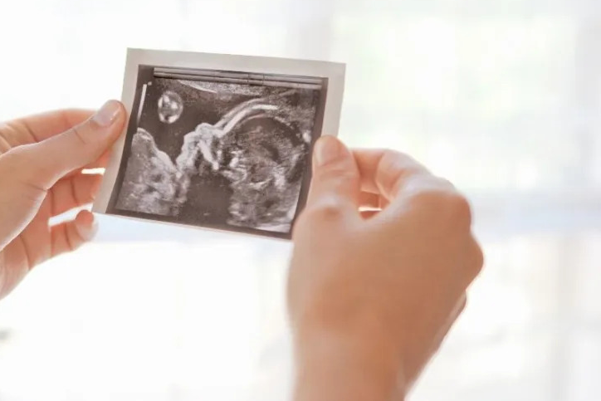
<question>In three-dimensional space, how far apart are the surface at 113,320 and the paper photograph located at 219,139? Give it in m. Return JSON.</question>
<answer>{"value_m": 0.184}</answer>
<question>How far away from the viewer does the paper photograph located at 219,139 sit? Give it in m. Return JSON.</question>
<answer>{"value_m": 0.560}</answer>
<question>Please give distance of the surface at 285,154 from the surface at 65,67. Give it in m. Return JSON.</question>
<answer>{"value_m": 0.185}</answer>
